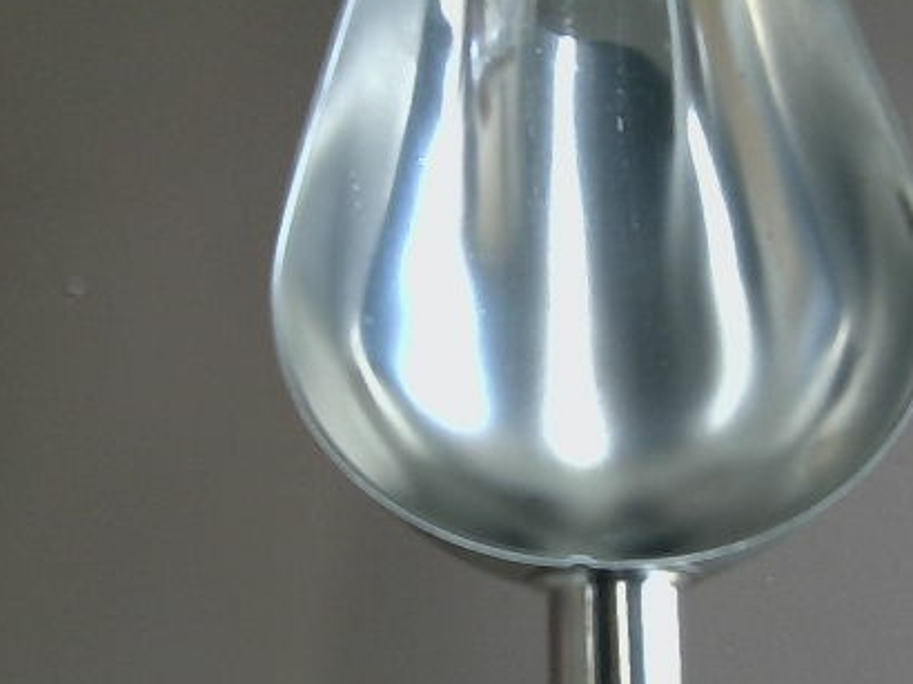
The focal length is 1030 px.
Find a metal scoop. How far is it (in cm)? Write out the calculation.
Position in the image: (606, 268)
Opposite edges: (319, 436), (891, 436)
Apparent span = 891 - 319 = 572 px
Real span ≈ 9.9 cm
Depth = focal length × real span / apparent span = 1030 × 9.9 / 572 = 17.8 cm
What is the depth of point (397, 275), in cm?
17.2
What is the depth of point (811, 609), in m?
0.348
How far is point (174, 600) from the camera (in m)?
0.341
